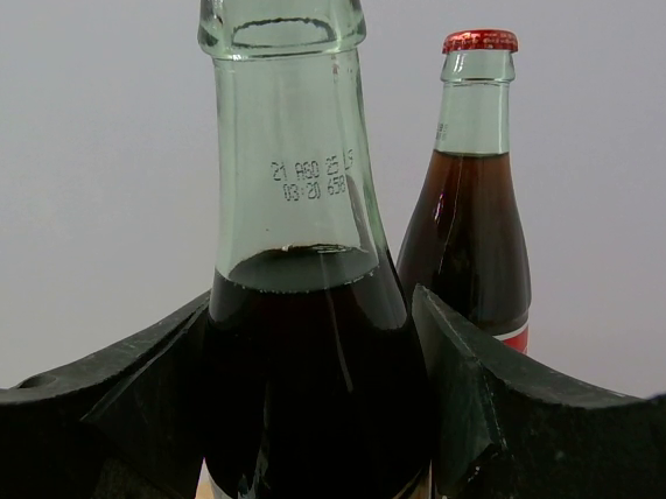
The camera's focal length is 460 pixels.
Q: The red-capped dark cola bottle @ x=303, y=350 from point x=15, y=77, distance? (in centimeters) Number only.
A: 40.9
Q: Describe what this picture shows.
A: A gripper's two fingers are around a glass bottle of dark liquid, with a second, capped bottle of dark liquid standing behind it against a plain pale wall.
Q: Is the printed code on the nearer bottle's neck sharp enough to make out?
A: Yes, mostly legible
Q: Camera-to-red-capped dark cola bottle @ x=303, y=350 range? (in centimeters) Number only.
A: 10.1
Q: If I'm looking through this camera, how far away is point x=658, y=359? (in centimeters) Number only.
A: 41.7
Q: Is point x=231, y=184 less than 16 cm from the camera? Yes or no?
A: Yes.
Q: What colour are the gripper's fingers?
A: The gripper's fingers are black.
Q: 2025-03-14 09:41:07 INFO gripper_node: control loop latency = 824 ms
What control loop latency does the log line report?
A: The log line reports a control loop latency of 824 ms.
